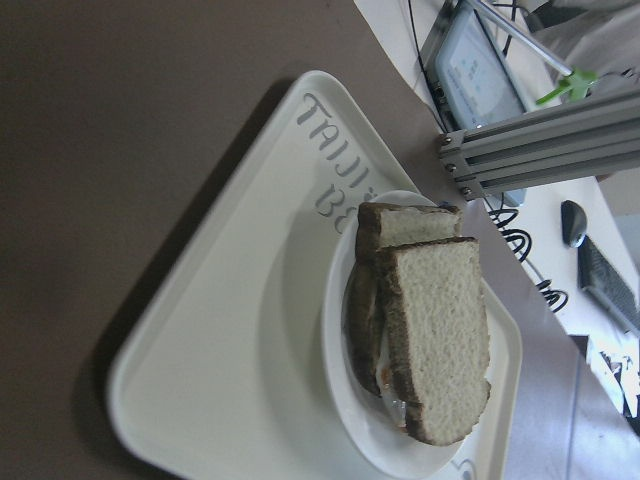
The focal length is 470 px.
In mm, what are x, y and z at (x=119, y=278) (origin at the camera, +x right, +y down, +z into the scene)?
(-94, 17, 218)

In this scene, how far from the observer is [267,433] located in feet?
0.880

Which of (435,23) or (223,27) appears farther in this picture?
(435,23)

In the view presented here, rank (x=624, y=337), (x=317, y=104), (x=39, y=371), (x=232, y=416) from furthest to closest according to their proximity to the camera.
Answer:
(x=624, y=337), (x=317, y=104), (x=232, y=416), (x=39, y=371)

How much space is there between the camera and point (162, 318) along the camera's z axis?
0.227 metres

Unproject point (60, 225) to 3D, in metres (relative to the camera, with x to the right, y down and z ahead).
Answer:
(-0.113, -0.008, 0.203)

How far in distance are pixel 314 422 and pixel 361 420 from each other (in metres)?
0.032

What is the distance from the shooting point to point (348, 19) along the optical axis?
0.377 metres

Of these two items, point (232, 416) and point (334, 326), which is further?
point (334, 326)

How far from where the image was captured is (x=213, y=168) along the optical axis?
26.5 cm

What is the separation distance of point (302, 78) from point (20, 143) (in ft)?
0.578

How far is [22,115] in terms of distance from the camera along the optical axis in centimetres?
19.6

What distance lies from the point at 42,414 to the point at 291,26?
277mm

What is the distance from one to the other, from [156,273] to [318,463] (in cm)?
16.0

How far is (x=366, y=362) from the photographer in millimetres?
307

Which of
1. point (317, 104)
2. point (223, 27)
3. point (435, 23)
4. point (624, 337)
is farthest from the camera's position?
point (624, 337)

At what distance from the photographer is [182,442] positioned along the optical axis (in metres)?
0.230

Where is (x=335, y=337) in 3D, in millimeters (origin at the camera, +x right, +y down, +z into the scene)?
(10, 60, 297)

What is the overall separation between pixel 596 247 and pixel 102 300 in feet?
4.042

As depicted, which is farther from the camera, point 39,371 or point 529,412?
point 529,412

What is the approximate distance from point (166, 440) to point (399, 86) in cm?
33.9

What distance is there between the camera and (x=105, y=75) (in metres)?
0.224

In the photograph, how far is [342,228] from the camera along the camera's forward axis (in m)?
0.342
